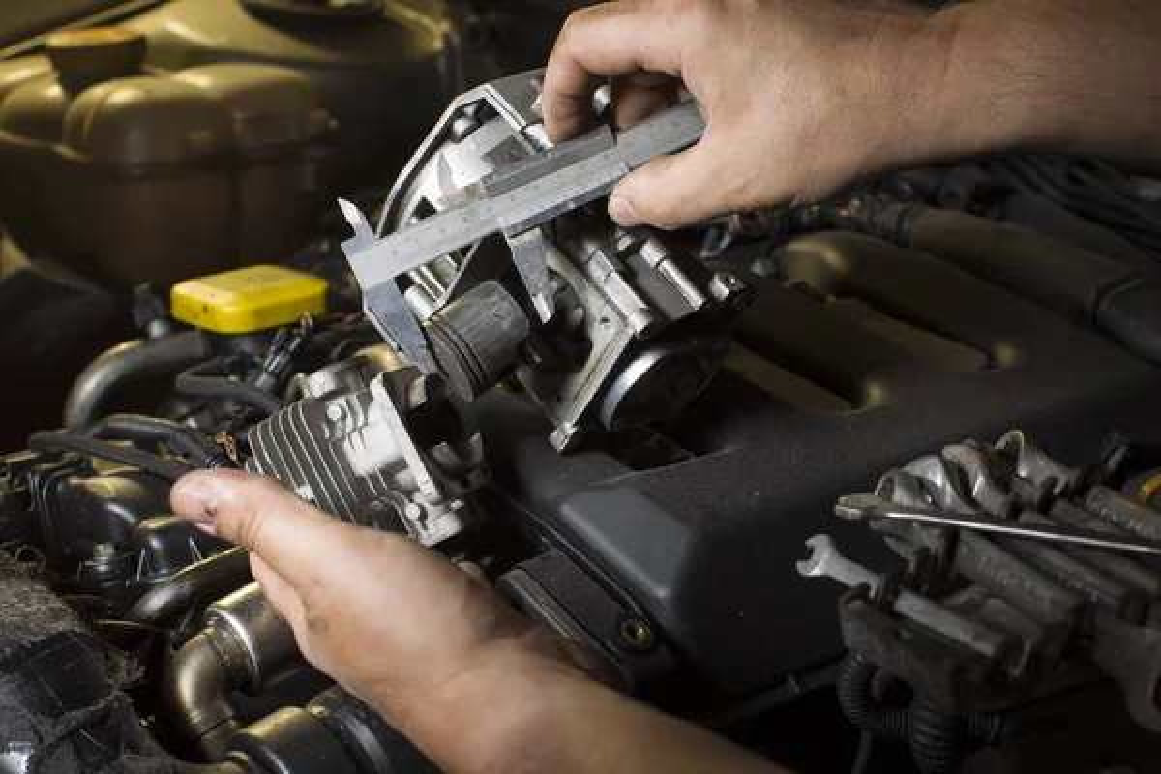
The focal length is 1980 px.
As for the vernier caliper @ (506,215) and the yellow cap @ (248,298), the farther away is the yellow cap.
Measured from the camera, the rubber hose @ (109,453) is 949 mm away.
The nearer to the camera, of pixel (196,349) and pixel (968,484), is pixel (968,484).
The metal pipe @ (130,370) appears at a camera distance of 1059 mm.
The distance from the camera to pixel (1105,415) is 932 mm.
